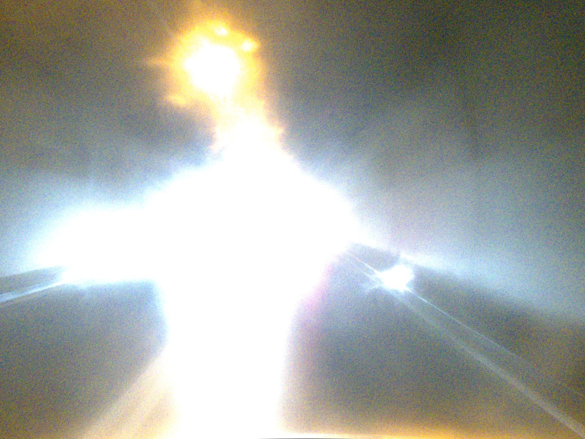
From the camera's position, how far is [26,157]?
1464 cm

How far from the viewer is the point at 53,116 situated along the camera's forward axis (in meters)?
15.7

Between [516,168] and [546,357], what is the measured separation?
193 inches

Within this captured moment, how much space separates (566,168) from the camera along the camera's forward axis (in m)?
8.57

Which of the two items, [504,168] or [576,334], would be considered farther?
[504,168]

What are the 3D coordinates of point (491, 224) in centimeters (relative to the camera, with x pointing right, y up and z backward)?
(387, -9, -1139)

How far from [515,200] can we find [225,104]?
1126 centimetres

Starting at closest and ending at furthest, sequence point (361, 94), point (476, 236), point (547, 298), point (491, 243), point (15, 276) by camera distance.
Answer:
point (547, 298) → point (491, 243) → point (476, 236) → point (15, 276) → point (361, 94)

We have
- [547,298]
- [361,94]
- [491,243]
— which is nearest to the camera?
[547,298]

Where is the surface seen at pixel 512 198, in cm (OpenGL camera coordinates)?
(393, 35, -1047)

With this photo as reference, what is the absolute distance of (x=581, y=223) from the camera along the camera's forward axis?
8.03 meters

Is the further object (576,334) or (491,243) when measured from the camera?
(491,243)

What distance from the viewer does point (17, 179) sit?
46.0 ft

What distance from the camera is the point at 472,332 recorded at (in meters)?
7.89

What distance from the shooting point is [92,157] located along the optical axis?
741 inches

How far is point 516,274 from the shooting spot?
1008 cm

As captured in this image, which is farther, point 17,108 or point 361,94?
point 361,94

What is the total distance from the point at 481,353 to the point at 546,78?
427 cm

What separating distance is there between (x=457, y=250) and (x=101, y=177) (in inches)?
495

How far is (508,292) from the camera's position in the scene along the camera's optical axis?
10.1 metres

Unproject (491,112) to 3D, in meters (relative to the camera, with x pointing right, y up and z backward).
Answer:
(3.78, 1.94, -11.11)

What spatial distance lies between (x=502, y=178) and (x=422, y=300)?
2.64 metres

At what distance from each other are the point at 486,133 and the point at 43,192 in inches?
432
